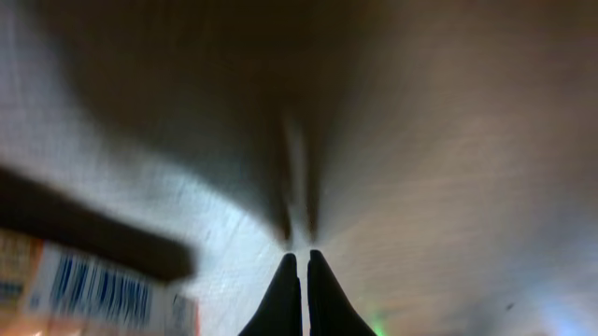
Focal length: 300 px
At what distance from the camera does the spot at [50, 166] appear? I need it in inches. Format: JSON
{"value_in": 2.5}

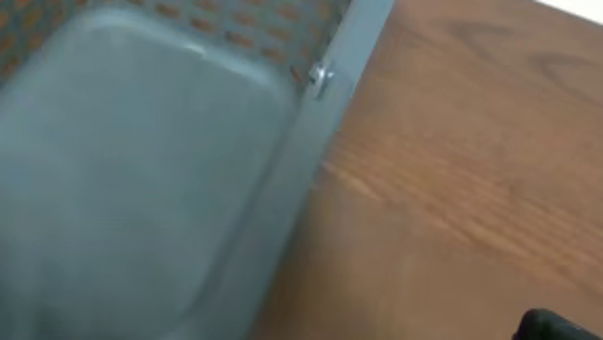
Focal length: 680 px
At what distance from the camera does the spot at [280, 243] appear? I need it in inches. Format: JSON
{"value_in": 8.9}

